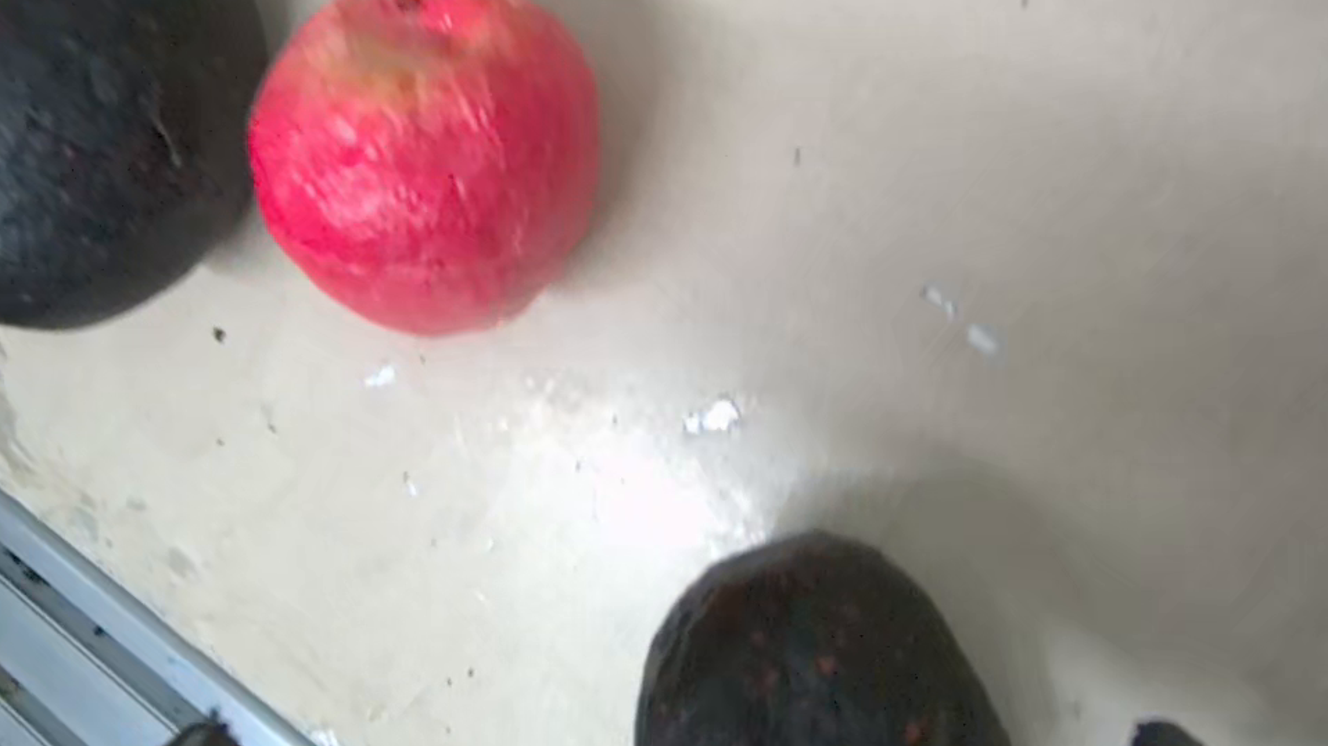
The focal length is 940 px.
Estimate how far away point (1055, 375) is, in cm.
15.8
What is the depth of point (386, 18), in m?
0.156
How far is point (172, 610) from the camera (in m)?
0.236
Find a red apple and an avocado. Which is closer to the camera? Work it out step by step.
Red apple: pixel (424, 108), depth ≈ 14.5 cm
Avocado: pixel (74, 178), depth ≈ 17.6 cm
Depths: 14.5 < 17.6
Answer: red apple
